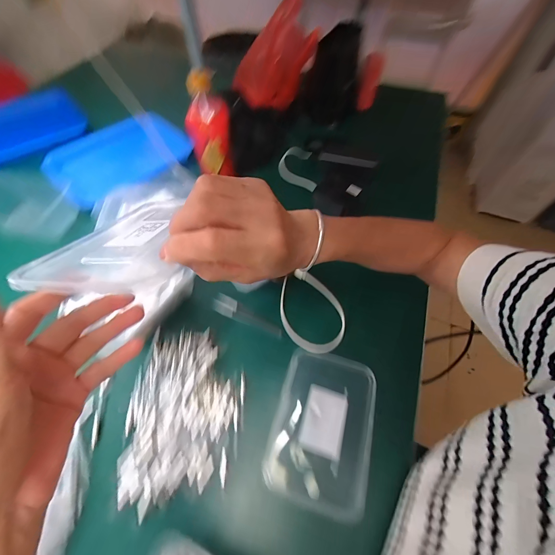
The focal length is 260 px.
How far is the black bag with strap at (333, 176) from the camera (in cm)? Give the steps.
Endpoints: (279, 161), (361, 203)
Actual span ~ 19.5 cm
Span in pixels = sqrt((361 - 279)**2 + (203 - 161)**2) = 92 px
Depth = focal length * actual span / span in pixels = 260 * 19.5 / 92 = 55.1 cm
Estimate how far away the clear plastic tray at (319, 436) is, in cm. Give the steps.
Endpoints: (332, 353), (310, 509)
Actual span ~ 20.5 cm
Span in pixels = sqrt((332 - 310)**2 + (509 - 353)**2) = 158 px
Depth = focal length * actual span / span in pixels = 260 * 20.5 / 158 = 33.7 cm
